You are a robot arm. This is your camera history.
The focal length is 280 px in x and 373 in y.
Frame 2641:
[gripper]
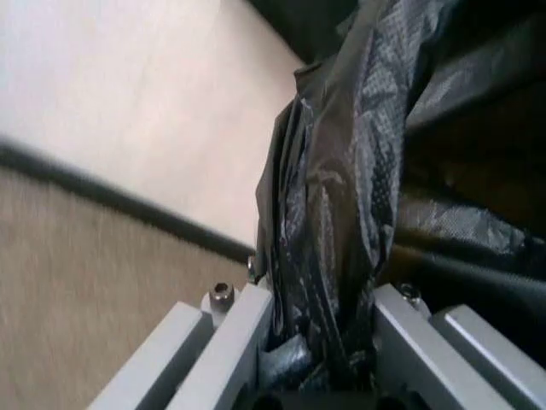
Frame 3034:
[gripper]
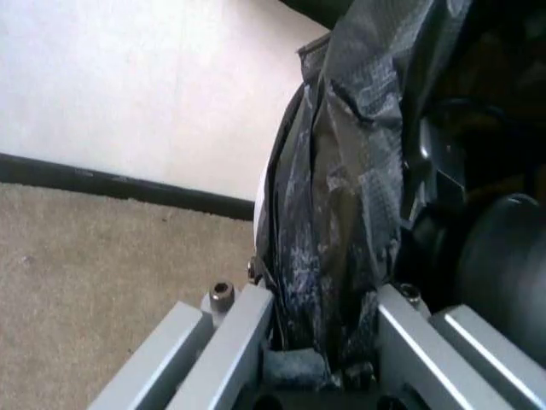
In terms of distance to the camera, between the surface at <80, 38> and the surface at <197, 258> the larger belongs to the surface at <197, 258>.
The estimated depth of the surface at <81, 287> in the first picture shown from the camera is 46.3 centimetres.
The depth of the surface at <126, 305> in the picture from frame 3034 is 51.8 centimetres.
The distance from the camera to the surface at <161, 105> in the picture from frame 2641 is 42.0 centimetres.
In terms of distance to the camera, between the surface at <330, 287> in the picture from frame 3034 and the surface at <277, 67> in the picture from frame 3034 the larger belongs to the surface at <277, 67> in the picture from frame 3034.
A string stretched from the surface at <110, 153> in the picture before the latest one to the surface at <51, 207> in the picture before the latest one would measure 13.5 centimetres.
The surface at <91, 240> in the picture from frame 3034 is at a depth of 54.9 centimetres.
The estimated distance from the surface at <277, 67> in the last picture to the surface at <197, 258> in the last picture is 34.9 centimetres.
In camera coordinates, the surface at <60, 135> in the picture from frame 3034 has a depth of 50.5 centimetres.
